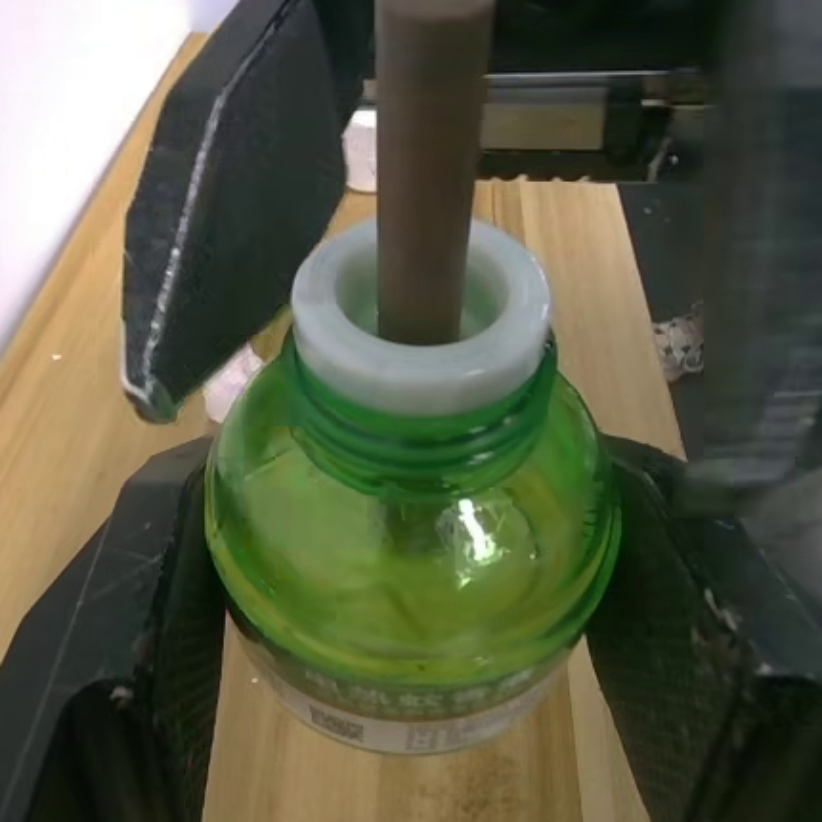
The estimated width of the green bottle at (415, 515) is 1.6 inches.
